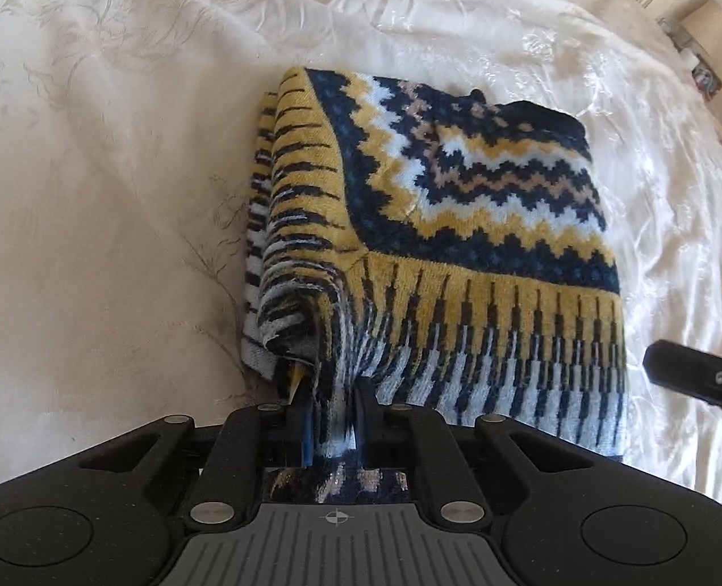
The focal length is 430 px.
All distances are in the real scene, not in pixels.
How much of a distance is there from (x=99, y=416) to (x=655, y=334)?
367 mm

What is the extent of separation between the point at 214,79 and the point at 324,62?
74 mm

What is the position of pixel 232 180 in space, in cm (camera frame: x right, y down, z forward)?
(-6.0, -5.3, 18.8)

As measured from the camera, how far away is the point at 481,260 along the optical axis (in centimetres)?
18.8

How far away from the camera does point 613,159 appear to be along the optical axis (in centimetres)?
35.0

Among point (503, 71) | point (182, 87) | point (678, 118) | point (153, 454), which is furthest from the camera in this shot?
point (678, 118)

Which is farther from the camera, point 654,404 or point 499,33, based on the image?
point 499,33

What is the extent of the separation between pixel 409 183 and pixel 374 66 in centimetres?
12.2

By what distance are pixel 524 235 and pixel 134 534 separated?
0.198 meters

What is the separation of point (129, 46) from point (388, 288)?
0.679 feet

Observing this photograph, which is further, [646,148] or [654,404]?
[646,148]

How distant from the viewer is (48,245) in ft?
0.466

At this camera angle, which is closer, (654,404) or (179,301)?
(179,301)

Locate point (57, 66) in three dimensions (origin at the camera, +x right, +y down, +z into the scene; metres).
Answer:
(-0.171, -0.130, 0.167)

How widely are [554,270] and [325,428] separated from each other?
0.136m

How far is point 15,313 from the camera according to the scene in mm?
127

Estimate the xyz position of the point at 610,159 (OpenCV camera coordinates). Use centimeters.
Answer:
(24.5, -12.9, 34.6)

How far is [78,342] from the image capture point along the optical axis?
13.6 centimetres

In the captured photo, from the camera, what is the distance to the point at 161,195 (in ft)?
0.563

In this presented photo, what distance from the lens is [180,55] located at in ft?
0.661

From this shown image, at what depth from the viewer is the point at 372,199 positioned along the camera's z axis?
0.182 metres

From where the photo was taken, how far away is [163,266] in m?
0.162

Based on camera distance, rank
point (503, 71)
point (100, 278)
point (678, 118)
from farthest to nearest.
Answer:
point (678, 118) → point (503, 71) → point (100, 278)
